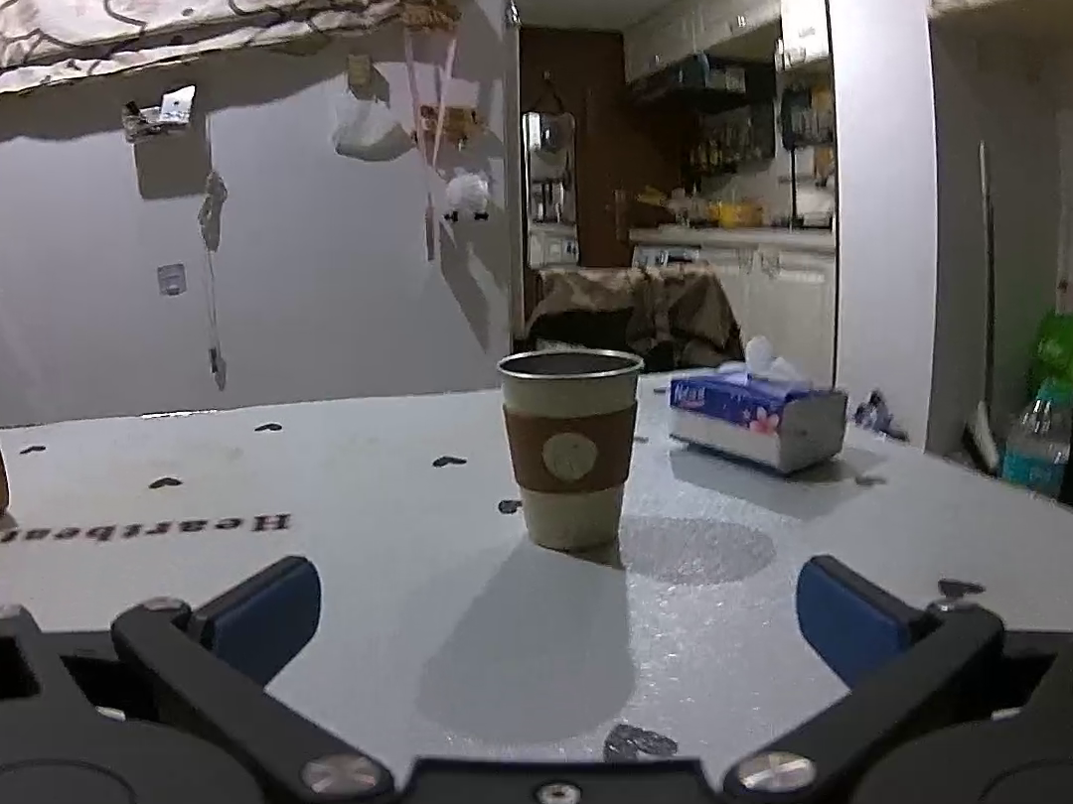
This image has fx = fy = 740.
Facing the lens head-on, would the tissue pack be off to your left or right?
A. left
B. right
A. left
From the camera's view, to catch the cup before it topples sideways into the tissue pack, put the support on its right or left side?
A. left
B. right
B. right
